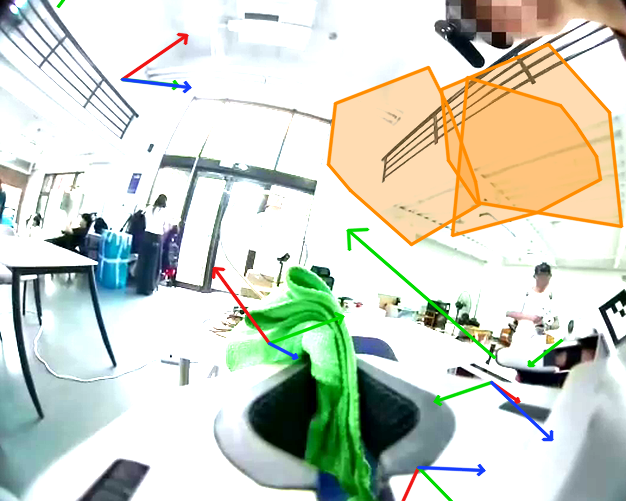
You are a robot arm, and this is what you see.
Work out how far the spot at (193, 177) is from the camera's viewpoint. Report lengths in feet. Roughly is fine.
approx. 11 feet
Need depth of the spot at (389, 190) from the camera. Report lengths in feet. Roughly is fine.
approx. 10 feet
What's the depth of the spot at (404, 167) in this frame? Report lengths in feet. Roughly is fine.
approx. 9 feet
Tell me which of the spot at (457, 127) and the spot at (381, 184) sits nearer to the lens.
the spot at (457, 127)
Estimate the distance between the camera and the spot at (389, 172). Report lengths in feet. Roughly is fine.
approx. 11 feet
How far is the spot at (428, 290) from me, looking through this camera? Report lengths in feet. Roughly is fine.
approx. 12 feet
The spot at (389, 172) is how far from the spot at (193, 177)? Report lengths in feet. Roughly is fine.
approx. 13 feet
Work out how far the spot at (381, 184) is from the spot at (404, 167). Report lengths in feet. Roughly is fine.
approx. 2 feet
